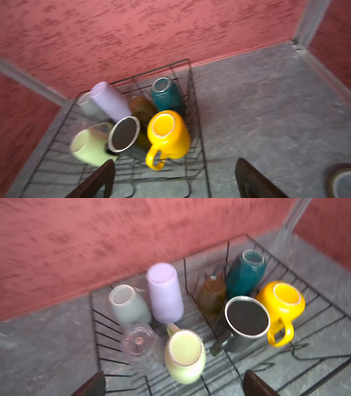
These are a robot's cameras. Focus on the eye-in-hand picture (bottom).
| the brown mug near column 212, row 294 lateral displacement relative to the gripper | 0.09 metres right |
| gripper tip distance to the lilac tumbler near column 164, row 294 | 0.20 metres |
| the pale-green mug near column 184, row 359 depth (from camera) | 0.22 metres |
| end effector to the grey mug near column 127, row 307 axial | 0.19 metres |
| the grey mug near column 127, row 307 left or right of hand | left |
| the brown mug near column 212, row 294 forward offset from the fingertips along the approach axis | 0.23 metres |
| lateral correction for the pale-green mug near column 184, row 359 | right |
